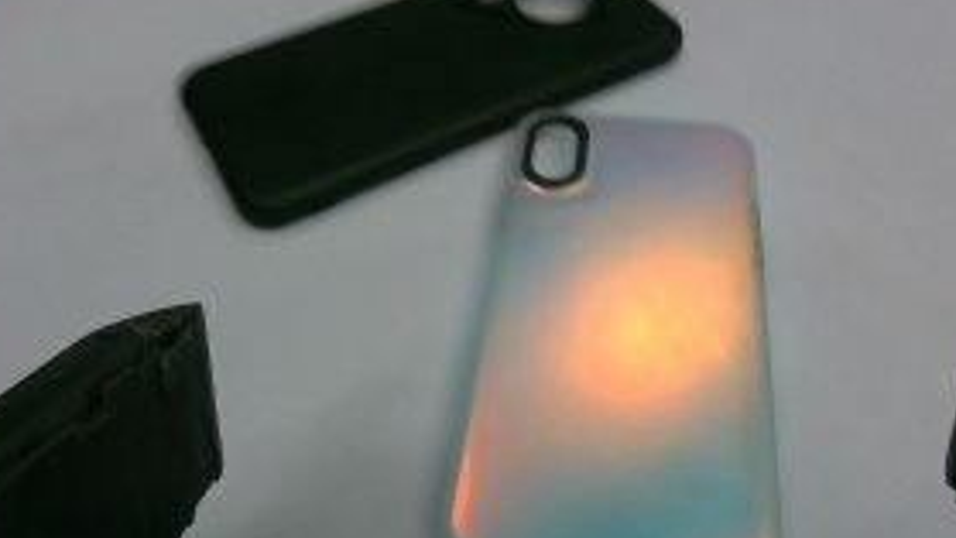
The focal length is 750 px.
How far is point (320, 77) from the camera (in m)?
0.248
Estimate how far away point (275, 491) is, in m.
0.179
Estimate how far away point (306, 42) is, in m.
0.257
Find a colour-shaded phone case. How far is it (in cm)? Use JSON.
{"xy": [611, 481], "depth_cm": 18.0}
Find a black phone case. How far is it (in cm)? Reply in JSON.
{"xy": [344, 104], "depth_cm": 24.0}
